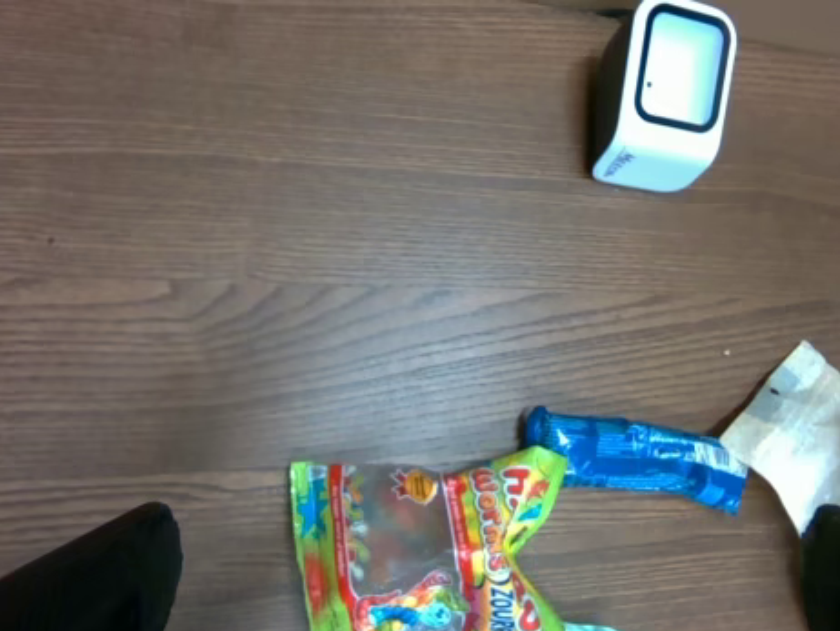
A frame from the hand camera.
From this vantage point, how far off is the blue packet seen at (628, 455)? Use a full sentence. The image puts the blue packet seen at (628, 455) at a depth of 42.0 cm.
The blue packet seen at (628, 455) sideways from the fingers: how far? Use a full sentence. I need to move sideways to line up with the blue packet seen at (628, 455), and the move is 10.4 cm right.
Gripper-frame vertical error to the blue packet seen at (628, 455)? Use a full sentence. For the arm to point straight at the blue packet seen at (628, 455), its up/down shift in the gripper's own frame is 19.3 cm down.
